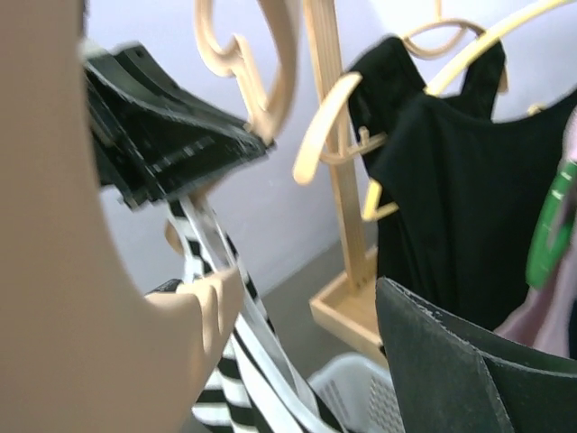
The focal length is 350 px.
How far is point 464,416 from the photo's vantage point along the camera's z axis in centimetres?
7.6

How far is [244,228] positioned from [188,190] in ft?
1.961

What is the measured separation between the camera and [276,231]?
0.901m

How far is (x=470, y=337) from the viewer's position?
0.075 meters

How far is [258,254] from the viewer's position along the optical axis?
34.69 inches

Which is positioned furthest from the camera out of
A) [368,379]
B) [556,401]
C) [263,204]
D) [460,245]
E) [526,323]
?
[263,204]

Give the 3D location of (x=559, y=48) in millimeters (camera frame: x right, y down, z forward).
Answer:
(386, -244, 498)

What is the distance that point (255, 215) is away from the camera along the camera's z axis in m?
0.847

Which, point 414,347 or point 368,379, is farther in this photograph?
point 368,379

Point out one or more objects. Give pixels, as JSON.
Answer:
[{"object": "hanger", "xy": [63, 289]}]

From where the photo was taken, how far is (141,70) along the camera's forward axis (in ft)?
0.692

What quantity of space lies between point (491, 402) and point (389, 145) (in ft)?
0.811

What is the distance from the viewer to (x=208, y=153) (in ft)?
0.753

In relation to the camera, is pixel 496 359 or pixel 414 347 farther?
pixel 414 347

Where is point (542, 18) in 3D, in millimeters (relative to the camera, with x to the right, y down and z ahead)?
(359, -284, 495)

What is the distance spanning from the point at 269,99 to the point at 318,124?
0.087 metres

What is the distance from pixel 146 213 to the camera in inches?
26.74

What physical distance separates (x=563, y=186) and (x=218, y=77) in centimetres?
62.5
